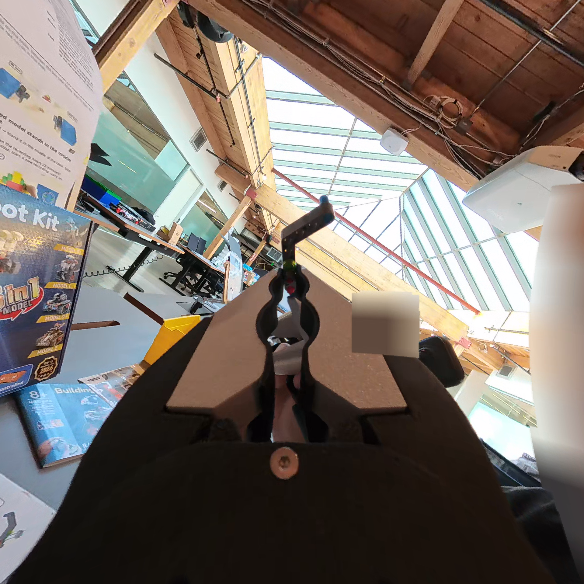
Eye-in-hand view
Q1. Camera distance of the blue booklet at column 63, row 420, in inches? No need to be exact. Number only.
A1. 12

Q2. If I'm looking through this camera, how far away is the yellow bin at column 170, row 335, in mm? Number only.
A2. 535

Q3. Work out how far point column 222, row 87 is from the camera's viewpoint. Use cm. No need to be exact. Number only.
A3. 416

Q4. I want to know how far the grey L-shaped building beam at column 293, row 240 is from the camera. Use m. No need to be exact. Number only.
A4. 0.13

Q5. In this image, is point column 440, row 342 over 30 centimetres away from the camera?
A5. No.

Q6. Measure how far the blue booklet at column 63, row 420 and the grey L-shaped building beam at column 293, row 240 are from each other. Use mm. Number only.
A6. 389

